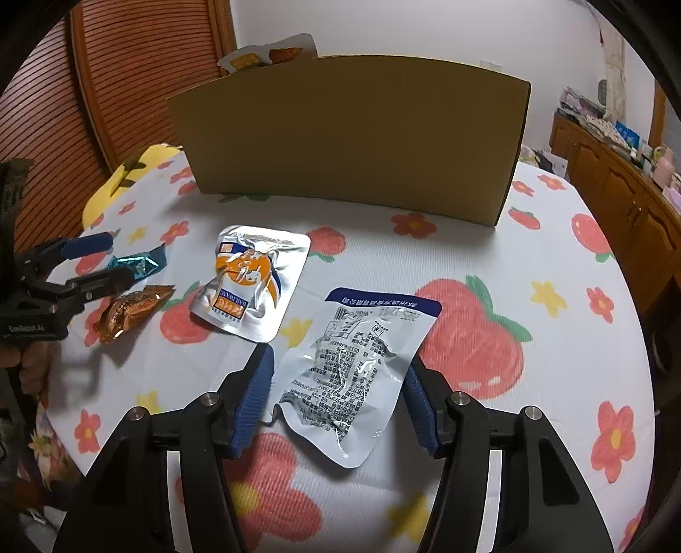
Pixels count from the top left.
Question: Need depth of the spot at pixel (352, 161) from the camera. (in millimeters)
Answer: That's 182 mm.

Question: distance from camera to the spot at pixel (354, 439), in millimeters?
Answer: About 88 mm from the camera.

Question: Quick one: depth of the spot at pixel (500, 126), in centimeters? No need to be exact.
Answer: About 12 cm.

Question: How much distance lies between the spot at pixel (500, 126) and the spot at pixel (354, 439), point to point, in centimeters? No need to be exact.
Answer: 19 cm

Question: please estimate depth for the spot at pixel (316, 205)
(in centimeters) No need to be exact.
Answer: The spot at pixel (316, 205) sits about 22 cm away.

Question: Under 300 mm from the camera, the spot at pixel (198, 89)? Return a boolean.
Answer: True

